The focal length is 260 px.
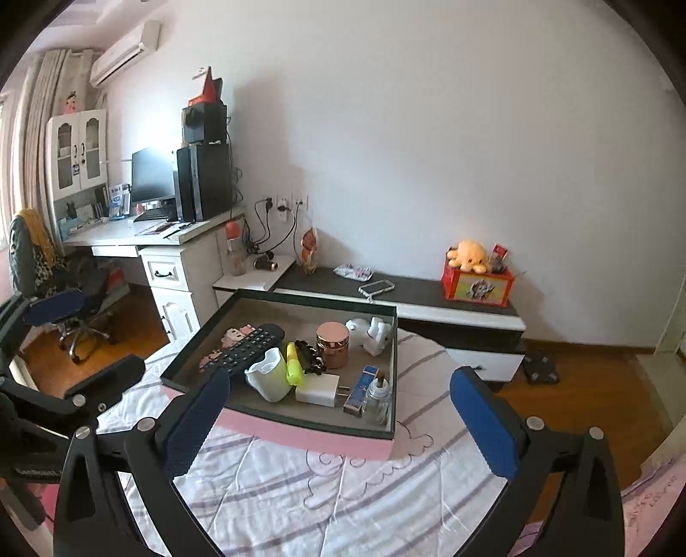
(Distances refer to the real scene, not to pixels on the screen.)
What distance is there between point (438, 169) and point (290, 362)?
114.5 cm

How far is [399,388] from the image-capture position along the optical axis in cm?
33.5

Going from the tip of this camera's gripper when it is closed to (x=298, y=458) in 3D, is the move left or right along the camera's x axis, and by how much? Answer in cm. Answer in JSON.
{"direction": "left", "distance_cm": 4.3}

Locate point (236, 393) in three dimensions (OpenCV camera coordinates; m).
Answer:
(-0.133, 0.131, 0.312)

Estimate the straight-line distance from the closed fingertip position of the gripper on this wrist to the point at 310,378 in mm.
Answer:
206

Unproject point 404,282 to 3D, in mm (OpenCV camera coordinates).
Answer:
(331, -53, 1283)

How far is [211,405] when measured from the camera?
0.297ft

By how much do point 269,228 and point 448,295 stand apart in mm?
974

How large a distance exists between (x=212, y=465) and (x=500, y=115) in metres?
1.54

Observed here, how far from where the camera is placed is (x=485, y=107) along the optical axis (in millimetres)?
874

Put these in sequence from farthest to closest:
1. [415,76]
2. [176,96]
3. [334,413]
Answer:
[176,96], [415,76], [334,413]

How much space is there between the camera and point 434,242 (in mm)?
1245

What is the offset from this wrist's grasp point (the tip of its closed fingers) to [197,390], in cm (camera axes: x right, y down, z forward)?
(-5.5, 0.0, -4.3)

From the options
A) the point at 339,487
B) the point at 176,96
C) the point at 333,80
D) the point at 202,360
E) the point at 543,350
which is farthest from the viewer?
the point at 543,350

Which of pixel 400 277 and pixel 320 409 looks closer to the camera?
pixel 320 409

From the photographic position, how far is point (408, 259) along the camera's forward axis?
1314 millimetres

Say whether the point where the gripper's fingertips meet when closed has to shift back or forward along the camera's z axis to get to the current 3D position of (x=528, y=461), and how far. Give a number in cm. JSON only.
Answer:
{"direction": "back", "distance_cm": 8.0}

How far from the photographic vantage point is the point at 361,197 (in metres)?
1.22

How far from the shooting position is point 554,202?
983 mm

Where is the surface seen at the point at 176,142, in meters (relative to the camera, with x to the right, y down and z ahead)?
(-0.886, -0.831, 1.083)

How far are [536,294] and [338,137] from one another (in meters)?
1.39

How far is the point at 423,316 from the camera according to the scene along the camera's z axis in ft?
3.42

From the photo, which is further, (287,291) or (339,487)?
(287,291)

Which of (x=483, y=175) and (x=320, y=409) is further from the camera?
(x=483, y=175)

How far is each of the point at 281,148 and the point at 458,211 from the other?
92.7 centimetres

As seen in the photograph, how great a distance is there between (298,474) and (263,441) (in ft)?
0.20

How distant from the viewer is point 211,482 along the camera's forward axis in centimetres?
20.3
